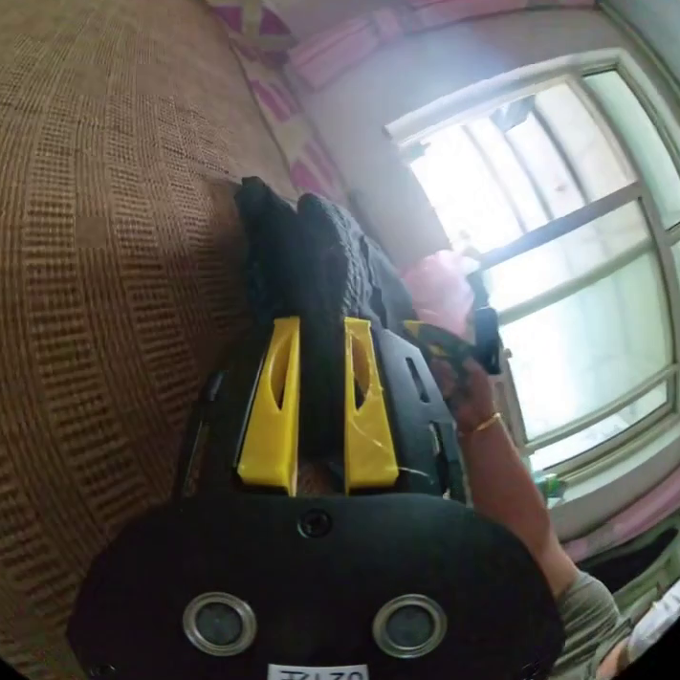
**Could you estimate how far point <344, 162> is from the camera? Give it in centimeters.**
It's about 132.2 cm away.

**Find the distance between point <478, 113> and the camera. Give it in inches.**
44.9 in from the camera.

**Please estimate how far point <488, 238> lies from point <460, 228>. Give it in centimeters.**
My estimate is 16.9 cm.

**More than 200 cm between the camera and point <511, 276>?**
nope

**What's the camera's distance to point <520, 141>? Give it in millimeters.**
Somewhere near 1128 mm.

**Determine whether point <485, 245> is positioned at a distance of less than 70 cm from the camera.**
nope

